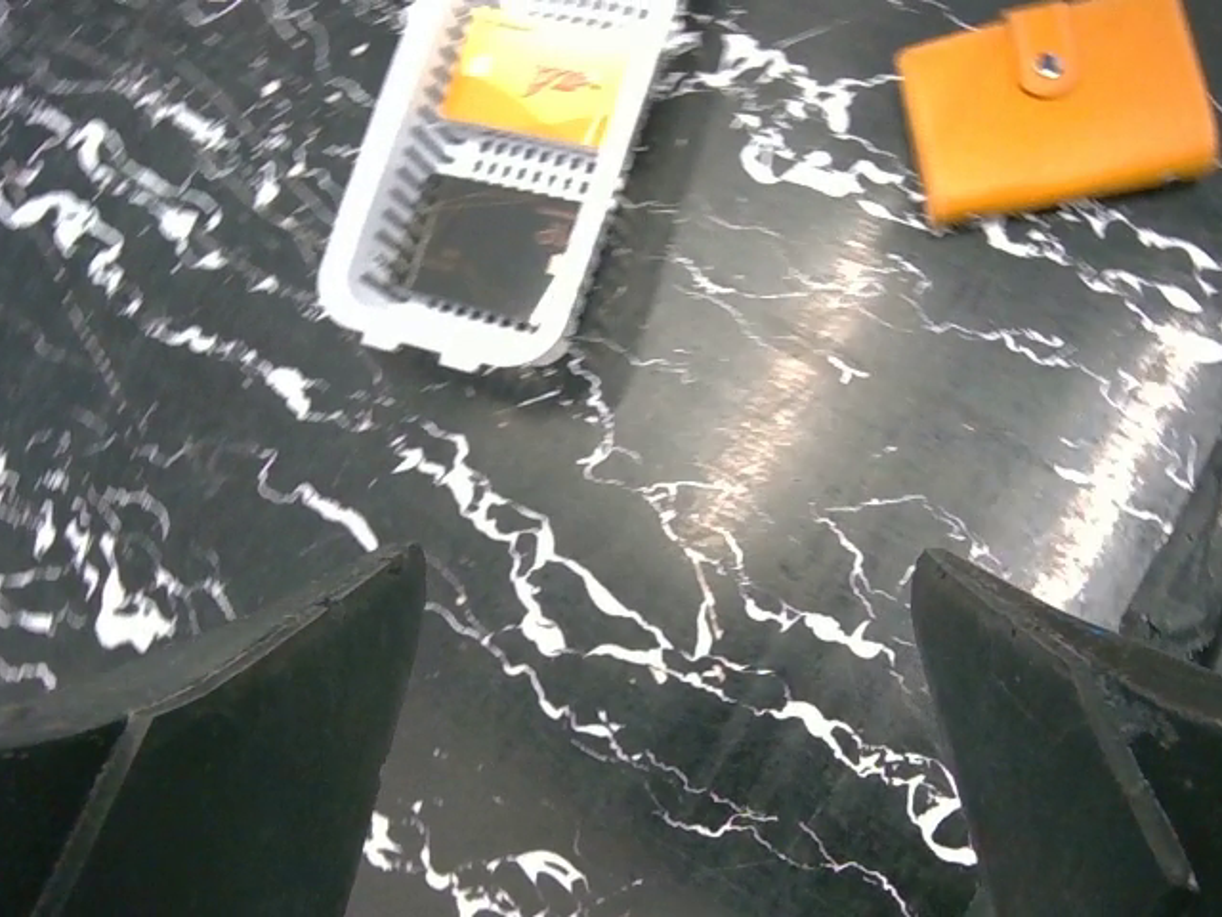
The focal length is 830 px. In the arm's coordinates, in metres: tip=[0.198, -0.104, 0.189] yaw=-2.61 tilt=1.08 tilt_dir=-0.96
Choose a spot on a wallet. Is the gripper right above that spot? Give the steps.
Wallet: pixel (1058, 109)
Going straight down, the gripper lands at: (737, 599)
Gap right in the picture ~ 0.127 m
Gap up in the picture ~ 0.183 m
Picture right, in the arm's axes = (cos(yaw), sin(yaw)) = (cos(-2.61), sin(-2.61)) = (-0.862, -0.507)
Picture up, in the arm's axes = (-sin(yaw), cos(yaw)) = (0.507, -0.862)
Move = gap right * picture right + gap up * picture up = 0.127 * (-0.862, -0.507) + 0.183 * (0.507, -0.862) = (-0.017, -0.222) m
Target = tip + move = (0.198, -0.104) + (-0.017, -0.222) = (0.181, -0.326) m
Distance to move = sqrt((-0.017)**2 + (-0.222)**2) = 0.223 m
Lined up (within 0.02 m)? 0.223 >= 0.02, so no
